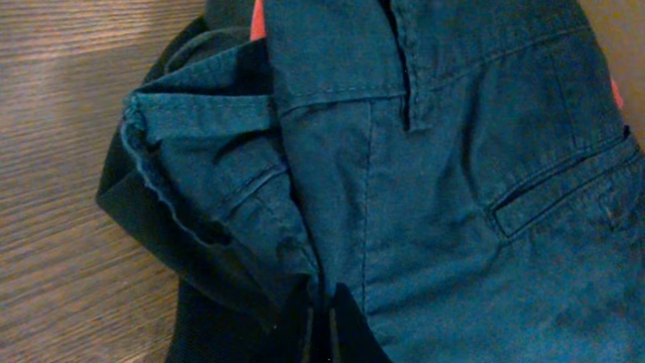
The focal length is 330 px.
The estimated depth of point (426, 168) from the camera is 0.12 m.
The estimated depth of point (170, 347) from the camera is 0.12 m.
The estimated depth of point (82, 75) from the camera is 0.14 m.
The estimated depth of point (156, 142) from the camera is 0.10 m.
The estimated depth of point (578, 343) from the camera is 0.13 m.
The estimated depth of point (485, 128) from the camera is 0.13 m.
